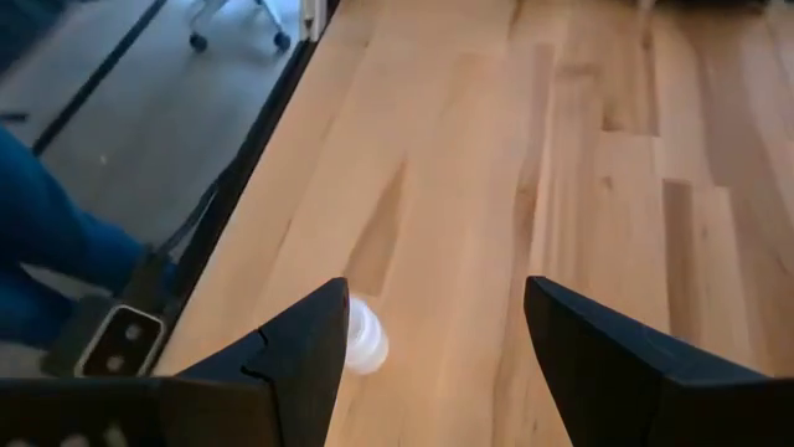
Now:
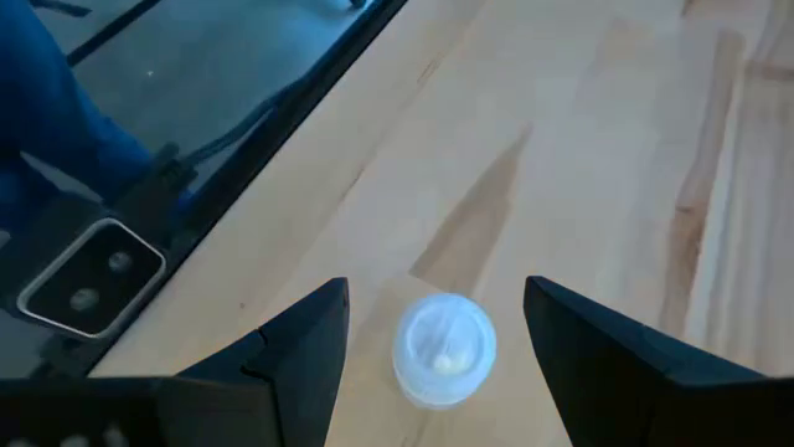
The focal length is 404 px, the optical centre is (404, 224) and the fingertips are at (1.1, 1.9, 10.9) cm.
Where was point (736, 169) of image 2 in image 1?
[554, 155]
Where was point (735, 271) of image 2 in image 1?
[559, 227]
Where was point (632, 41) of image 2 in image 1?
[473, 71]
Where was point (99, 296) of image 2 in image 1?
[124, 358]
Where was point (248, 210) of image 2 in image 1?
[216, 271]
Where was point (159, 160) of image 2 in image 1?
[141, 255]
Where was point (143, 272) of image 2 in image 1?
[150, 335]
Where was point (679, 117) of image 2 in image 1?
[512, 122]
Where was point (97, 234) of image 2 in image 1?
[113, 318]
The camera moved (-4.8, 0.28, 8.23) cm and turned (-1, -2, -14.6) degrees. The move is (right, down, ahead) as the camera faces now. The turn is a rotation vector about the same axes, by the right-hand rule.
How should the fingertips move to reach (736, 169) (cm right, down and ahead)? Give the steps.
Match in image 1: (554, 155)
Lens distortion: small
Without the rotation = (554, 155) rotated by (1, 2, 14.6) degrees = (584, 189)
Parallax in x = 584 − 736 = -152 px
Pixels from centre = 584 − 404 = 180 px
Depth = (focal length × move right − pixels from centre × move ahead) ÷ parallax = (404 × (-4.8) − 180 × 8.23) ÷ (-152) = (-1939.2 − 1481.4) ÷ (-152) = -3420.6 ÷ (-152) = 22.5 cm
Right of the camera ≈ 18.7 cm
Down from the camera ≈ -3.1 cm
Offset = (right, down, depth) − fingertips = (18.7, -3.1, 22.5) − (1.1, 1.9, 10.9) = (17.6, -5.0, 11.6) cm
Between the fingers? no
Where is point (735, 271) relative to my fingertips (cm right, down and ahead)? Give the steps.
Match in image 1: (559, 227)
Lens distortion: small
Without the rotation = (559, 227) rotated by (1, 2, 14.6) degrees = (570, 261)
Parallax in x = 570 − 735 = -165 px
Pixels from centre = 570 − 404 = 166 px
Depth = (focal length × move right − pixels from centre × move ahead) ÷ parallax = (404 × (-4.8) − 166 × 8.23) ÷ (-165) = (-1939.2 − 1366.18) ÷ (-165) = -3305.38 ÷ (-165) = 20.0 cm
Right of the camera ≈ 16.6 cm
Down from the camera ≈ 2.3 cm
Offset = (right, down, depth) − fingertips = (16.6, 2.3, 20.0) − (1.1, 1.9, 10.9) = (15.5, 0.4, 9.1) cm
Between the fingers? no
